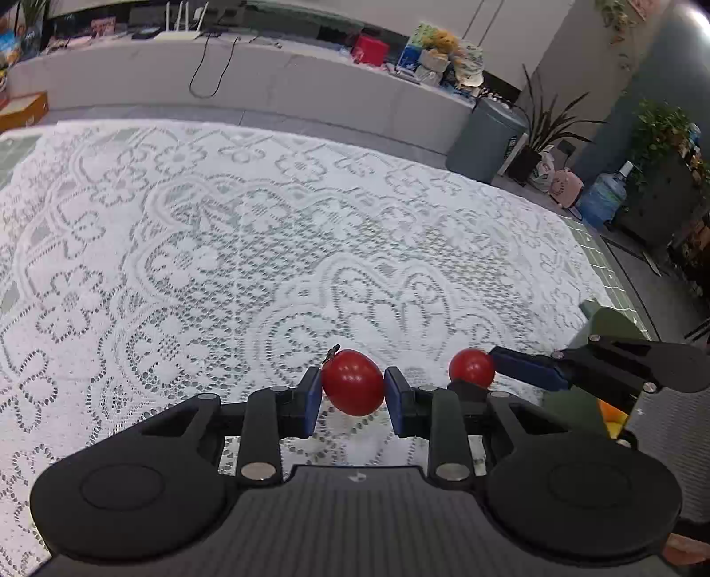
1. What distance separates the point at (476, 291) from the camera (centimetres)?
32.3 cm.
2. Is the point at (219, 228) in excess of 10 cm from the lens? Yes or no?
Yes.
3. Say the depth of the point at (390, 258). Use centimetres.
30.5 cm.
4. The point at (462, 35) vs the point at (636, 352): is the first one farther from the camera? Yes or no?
Yes.
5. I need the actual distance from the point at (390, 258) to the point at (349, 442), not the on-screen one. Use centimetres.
17.3 cm.
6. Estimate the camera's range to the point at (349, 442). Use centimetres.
19.3 cm.
